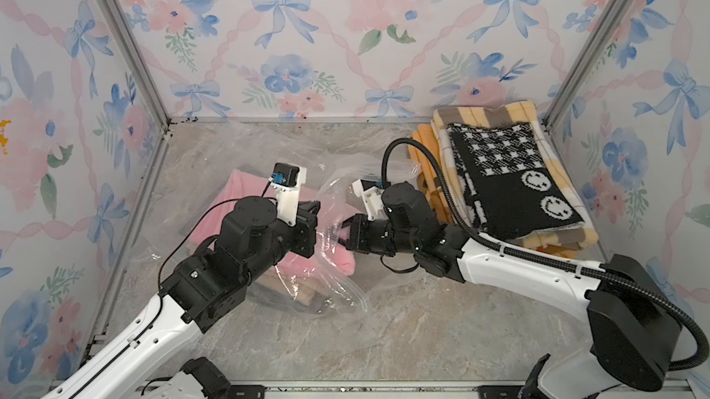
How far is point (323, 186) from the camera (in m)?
0.707
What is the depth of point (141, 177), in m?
1.156
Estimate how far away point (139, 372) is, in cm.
44.8
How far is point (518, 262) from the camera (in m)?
0.537
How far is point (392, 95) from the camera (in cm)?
121.2
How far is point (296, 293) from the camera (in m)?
0.779
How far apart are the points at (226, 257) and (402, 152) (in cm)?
73.4
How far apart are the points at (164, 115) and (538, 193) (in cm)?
105.4
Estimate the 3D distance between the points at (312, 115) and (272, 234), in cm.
76.9
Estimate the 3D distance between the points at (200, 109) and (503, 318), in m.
1.001
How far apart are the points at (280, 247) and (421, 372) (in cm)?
43.8
